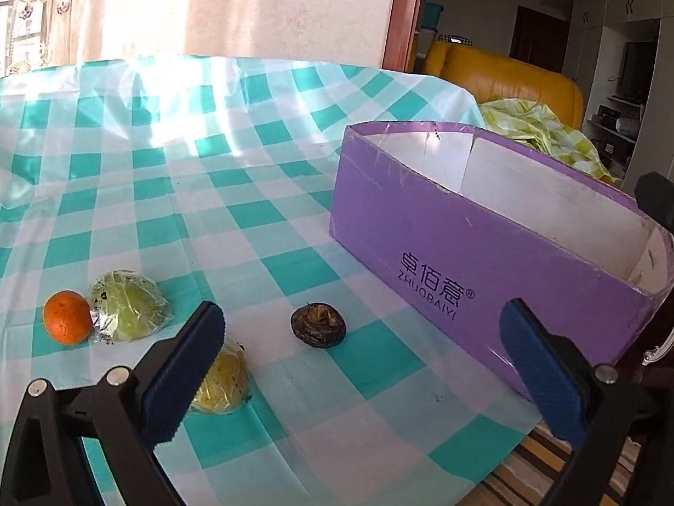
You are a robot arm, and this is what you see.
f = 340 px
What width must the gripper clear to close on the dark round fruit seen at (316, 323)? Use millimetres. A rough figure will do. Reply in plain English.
It measures about 37 millimeters.
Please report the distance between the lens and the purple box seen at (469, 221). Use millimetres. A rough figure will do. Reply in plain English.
Its depth is about 211 millimeters.
